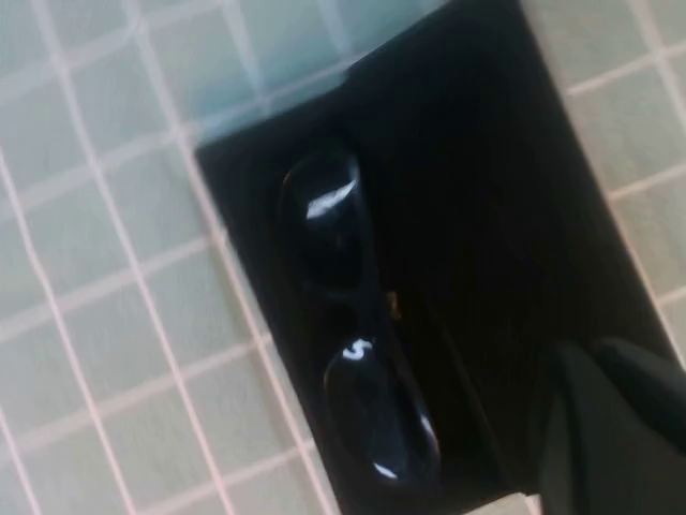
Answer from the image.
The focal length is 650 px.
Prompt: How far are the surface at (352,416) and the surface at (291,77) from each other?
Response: Roughly 0.16 metres.

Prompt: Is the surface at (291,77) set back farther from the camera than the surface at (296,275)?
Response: Yep.

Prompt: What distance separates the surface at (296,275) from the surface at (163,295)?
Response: Roughly 0.08 metres.

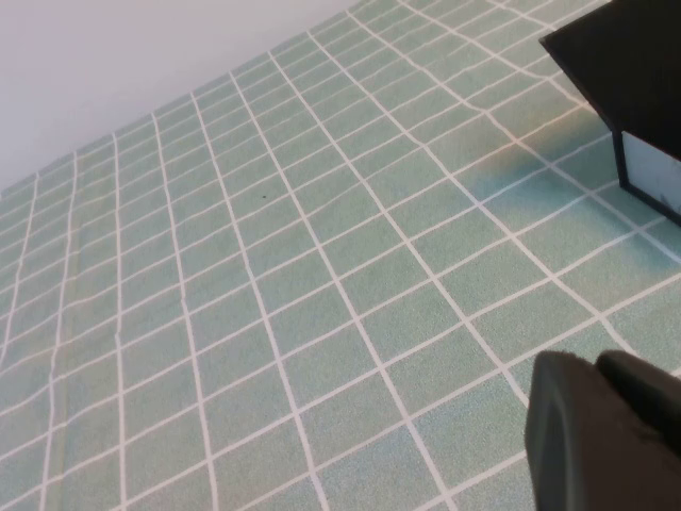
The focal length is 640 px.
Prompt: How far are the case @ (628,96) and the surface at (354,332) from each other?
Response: Roughly 0.17 metres.

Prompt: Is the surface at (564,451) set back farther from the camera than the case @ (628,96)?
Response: Nope.

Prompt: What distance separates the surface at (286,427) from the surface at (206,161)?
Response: Roughly 0.31 metres.

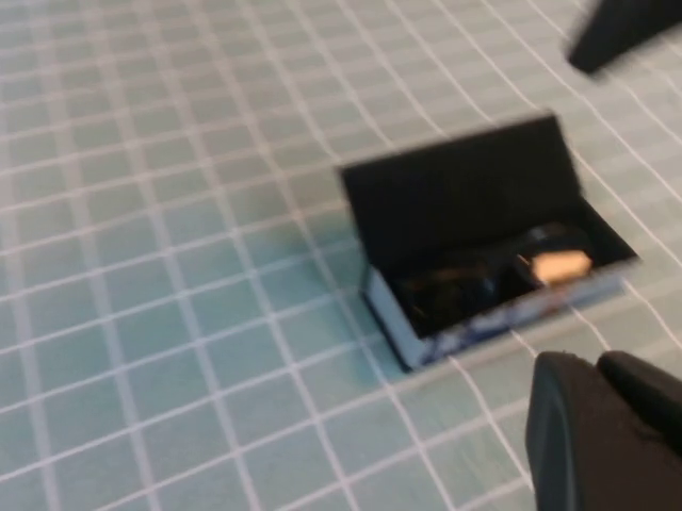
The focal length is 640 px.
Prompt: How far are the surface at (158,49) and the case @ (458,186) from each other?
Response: Roughly 0.32 metres.

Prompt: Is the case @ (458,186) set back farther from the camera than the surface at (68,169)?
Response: Nope.

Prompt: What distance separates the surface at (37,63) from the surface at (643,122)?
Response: Roughly 0.50 metres.

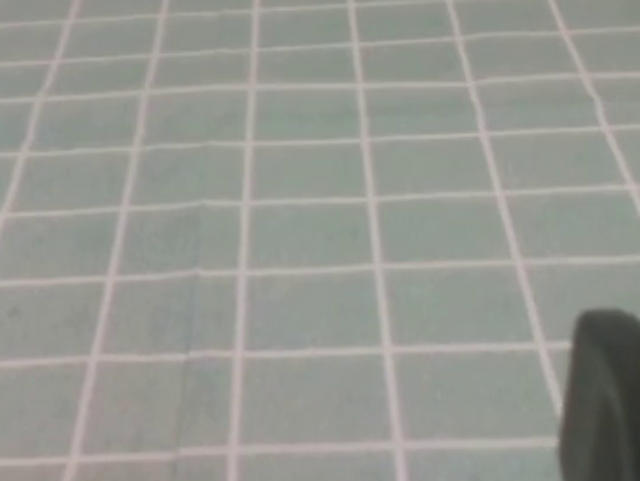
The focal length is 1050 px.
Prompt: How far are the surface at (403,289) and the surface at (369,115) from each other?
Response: Roughly 0.12 metres.

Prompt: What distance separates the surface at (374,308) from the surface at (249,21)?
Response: Roughly 0.23 metres.

